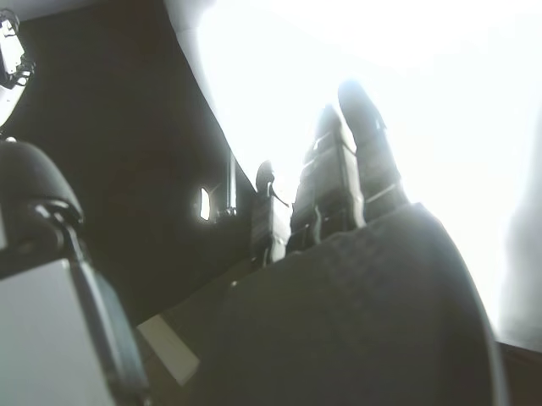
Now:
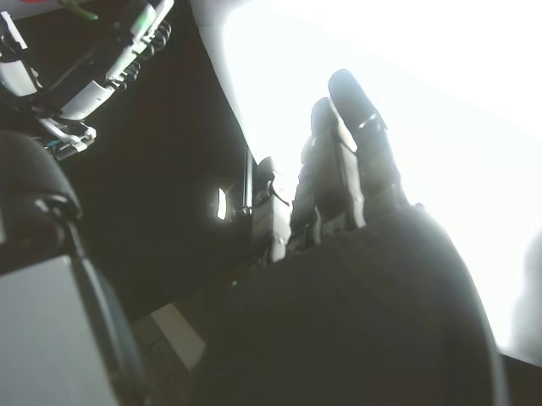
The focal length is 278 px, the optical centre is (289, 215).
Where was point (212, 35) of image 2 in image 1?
[189, 37]
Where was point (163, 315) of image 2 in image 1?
[149, 328]
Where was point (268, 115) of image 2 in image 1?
[247, 113]
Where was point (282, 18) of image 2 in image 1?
[255, 15]
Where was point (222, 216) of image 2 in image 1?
[205, 217]
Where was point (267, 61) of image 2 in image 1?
[243, 59]
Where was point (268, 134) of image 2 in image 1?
[248, 133]
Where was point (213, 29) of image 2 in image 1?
[189, 31]
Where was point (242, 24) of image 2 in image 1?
[217, 24]
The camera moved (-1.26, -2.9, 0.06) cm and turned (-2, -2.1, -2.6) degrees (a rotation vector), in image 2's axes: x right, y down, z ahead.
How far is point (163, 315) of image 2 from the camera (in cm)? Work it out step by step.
Match in image 1: (149, 328)
Lens distortion: small
Without the rotation = (149, 328) rotated by (2, 2.1, 2.6) degrees = (159, 309)
Parallax in y = 309 − 315 = -6 px, too small to triangulate
Depth by eye ≈ 214.4 cm
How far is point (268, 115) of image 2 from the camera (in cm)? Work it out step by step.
Match in image 1: (247, 113)
Lens distortion: small
Without the rotation = (247, 113) rotated by (2, 2.1, 2.6) degrees = (262, 101)
Parallax in y = 101 − 115 = -14 px
Pixels from centre = 101 − 215 = -114 px
Depth = (focal length × move down − pixels from centre × move ahead) / parallax = (278 × (-2.9) − (-114) × 0.06) / (-14) = (-806.2 − (-6.84)) / (-14) = -799.36 / (-14) = 57.1 cm
